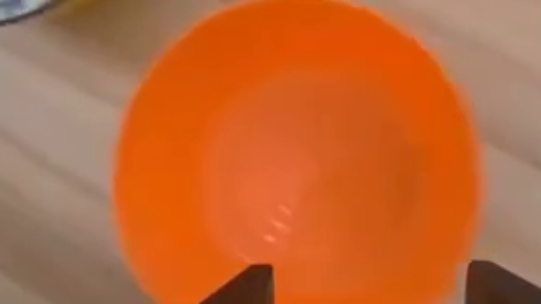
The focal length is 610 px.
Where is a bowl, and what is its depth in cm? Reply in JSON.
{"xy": [297, 171], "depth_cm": 23.8}
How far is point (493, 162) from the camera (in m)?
0.229
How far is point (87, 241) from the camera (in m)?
0.252
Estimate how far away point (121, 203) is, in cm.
20.0
